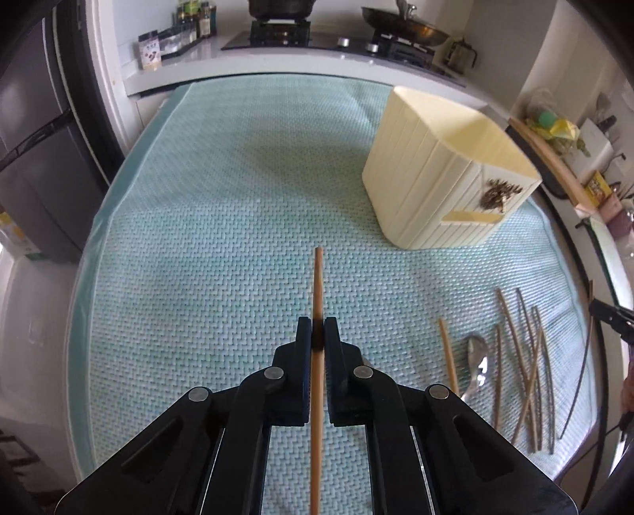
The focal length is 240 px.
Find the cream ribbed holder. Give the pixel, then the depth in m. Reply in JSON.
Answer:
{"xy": [440, 178], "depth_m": 0.161}

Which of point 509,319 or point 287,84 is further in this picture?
point 287,84

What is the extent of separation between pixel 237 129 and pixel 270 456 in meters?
0.400

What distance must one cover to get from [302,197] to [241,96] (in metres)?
0.305

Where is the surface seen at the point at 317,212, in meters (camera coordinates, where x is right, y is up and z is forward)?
(0.002, 0.053, 0.253)

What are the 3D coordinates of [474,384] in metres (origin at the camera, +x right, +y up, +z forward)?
(0.155, -0.119, 0.179)

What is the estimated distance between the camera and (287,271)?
218 millimetres

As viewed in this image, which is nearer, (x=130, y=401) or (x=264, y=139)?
(x=130, y=401)

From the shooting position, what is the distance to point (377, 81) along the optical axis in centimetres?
47.8

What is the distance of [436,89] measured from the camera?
48.7 cm

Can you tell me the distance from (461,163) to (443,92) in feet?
1.949

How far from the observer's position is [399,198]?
0.210 metres

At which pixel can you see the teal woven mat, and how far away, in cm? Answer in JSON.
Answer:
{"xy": [206, 246], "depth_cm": 21.9}

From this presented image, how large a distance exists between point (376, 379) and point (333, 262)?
0.160m

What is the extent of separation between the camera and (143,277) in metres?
0.195

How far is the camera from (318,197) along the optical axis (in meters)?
0.263

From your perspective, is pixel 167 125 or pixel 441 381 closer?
pixel 441 381

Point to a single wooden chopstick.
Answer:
[317, 285]

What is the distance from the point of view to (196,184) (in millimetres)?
255

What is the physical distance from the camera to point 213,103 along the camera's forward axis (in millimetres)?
359
